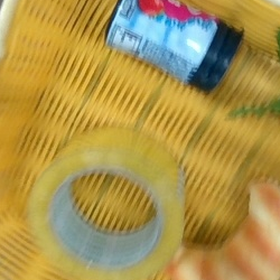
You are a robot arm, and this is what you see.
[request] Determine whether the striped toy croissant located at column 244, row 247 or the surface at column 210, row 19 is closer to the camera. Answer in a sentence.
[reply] Comparing how far the striped toy croissant located at column 244, row 247 and the surface at column 210, row 19 are from the camera, the nearer is the surface at column 210, row 19.
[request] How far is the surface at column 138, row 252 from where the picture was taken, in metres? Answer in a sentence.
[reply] Measured from the camera, the surface at column 138, row 252 is 0.331 m away.
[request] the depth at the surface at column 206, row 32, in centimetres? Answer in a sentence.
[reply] The distance from the camera to the surface at column 206, row 32 is 26.5 cm.
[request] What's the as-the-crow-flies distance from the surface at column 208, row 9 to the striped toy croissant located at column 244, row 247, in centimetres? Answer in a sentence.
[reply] A straight line from the surface at column 208, row 9 to the striped toy croissant located at column 244, row 247 would be 18.1 cm long.
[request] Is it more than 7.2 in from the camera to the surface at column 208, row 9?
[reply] yes
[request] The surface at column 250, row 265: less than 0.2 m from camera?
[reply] no
